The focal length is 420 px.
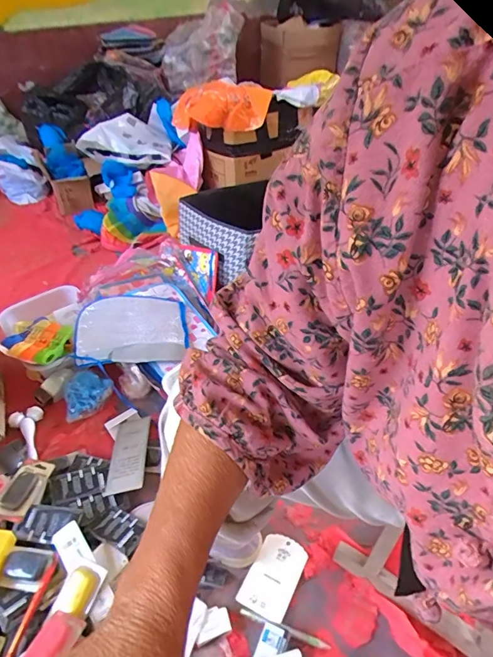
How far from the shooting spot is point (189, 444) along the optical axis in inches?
11.54

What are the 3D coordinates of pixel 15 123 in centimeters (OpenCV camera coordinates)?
(-127.3, -112.8, 228.8)

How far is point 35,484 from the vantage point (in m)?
0.73

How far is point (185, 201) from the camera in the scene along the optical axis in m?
1.18

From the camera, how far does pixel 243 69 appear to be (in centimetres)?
249.4

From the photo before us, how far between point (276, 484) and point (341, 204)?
0.22 m

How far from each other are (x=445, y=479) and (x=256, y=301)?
15.6 cm

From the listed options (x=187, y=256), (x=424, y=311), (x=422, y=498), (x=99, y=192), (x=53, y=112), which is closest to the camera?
(x=424, y=311)

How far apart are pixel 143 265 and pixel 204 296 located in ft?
0.67

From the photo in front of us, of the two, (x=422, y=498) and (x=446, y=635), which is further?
(x=446, y=635)

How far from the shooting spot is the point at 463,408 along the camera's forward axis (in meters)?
0.20

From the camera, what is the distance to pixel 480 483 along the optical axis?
0.22 m

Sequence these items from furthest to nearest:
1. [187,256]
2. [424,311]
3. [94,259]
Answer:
[94,259] > [187,256] > [424,311]

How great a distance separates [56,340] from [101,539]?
469 millimetres

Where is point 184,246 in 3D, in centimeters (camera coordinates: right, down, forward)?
(-17.9, -23.9, 120.5)

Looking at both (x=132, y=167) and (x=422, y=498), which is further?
(x=132, y=167)

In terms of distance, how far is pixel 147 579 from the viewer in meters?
0.24

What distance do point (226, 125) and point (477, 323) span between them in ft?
4.40

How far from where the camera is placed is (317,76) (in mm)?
1502

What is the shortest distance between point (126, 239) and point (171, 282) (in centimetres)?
40.9

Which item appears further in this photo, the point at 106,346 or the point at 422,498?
the point at 106,346

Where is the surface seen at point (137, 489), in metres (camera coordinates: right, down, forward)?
(-0.197, 0.292, 0.754)

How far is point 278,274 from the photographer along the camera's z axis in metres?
0.25
